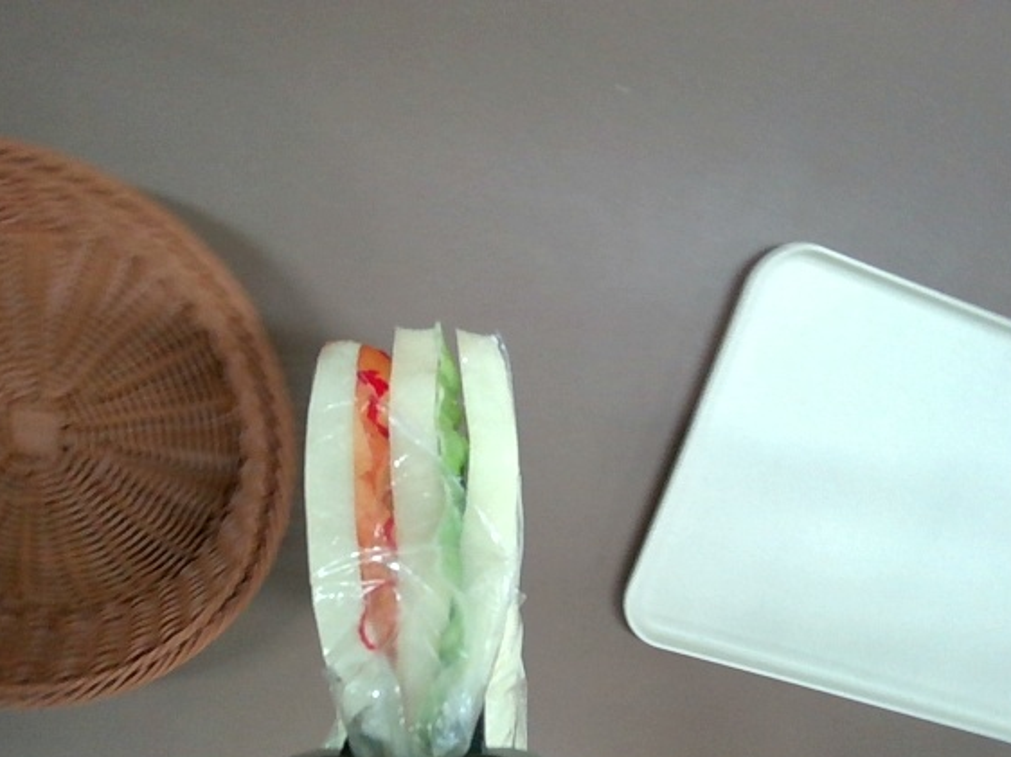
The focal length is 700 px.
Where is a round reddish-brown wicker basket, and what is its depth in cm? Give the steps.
Pixel: (114, 421)
Edges: (115, 182), (115, 691)
Apparent size = 691 - 182 = 509 px
Real size ~ 26.2 cm
Distance = focal length * real size / apparent size = 700 * 26.2 / 509 = 36.0 cm
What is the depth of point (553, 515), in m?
0.437
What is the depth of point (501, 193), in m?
0.390
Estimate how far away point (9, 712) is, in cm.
43.3
